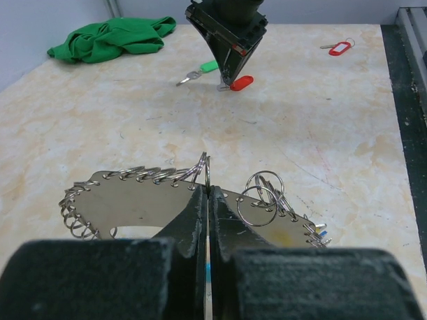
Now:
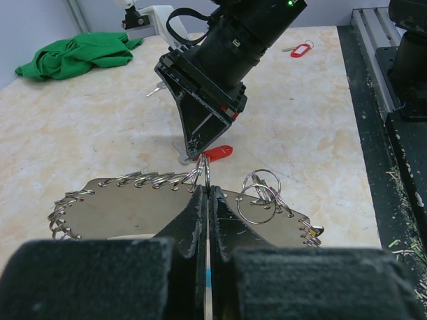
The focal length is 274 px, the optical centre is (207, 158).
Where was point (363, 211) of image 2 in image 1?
[404, 225]
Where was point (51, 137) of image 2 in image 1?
[79, 120]
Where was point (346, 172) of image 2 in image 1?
[387, 182]
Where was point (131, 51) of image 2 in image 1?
[162, 39]
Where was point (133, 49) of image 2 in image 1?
[164, 37]
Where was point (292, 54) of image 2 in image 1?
[330, 52]
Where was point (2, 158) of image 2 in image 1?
[31, 137]
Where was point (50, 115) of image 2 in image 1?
[79, 98]
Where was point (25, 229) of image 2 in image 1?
[50, 210]
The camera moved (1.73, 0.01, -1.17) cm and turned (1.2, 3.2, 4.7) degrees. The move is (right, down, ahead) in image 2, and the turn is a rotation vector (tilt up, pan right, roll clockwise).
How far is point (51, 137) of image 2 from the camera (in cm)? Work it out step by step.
Match in image 1: (79, 120)
Lens distortion: small
With the camera's turn undone = (79, 120) rotated by (-1.2, -3.2, -4.7) degrees = (58, 136)
Parallax in x = 58 - 51 = 7 px, too small to triangulate
Depth by eye ≈ 44.0 cm
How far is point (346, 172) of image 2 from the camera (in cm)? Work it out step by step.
Match in image 1: (387, 182)
Lens distortion: small
With the camera's turn undone = (387, 182) rotated by (-1.2, -3.2, -4.7) degrees = (368, 173)
Parallax in x = 368 - 346 = 22 px
Pixels from centre = 368 - 207 = 161 px
Depth = (focal length * move right - pixels from centre * move ahead) / parallax = (274 * 1.73 - 161 * (-1.17)) / 22 = (474.02 - (-188.37)) / 22 = 662.39 / 22 = 30.1 cm
